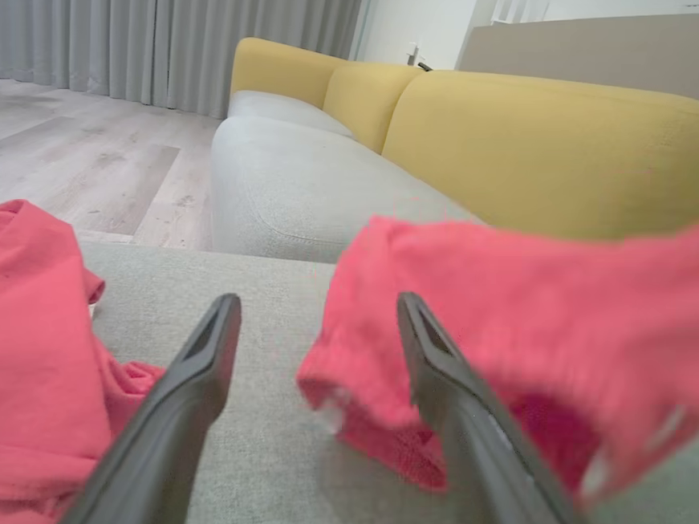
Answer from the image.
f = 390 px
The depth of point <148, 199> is 138 centimetres.
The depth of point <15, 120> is 185 centimetres.
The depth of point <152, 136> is 222 centimetres.
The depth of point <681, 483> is 25 centimetres.
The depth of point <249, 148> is 97 centimetres.
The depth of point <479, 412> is 7 centimetres.
